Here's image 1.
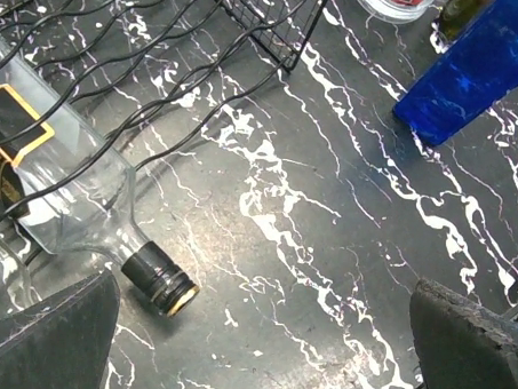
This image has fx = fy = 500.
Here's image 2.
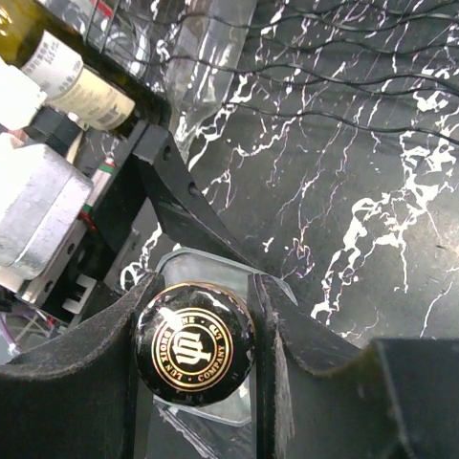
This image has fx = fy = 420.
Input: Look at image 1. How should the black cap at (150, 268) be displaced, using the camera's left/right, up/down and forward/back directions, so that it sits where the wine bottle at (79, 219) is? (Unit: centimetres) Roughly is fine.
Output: 4 centimetres left, 3 centimetres up and 1 centimetre back.
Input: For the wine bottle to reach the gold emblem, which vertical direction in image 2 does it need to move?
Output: Down.
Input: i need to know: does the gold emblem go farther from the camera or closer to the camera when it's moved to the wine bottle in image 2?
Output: Farther.
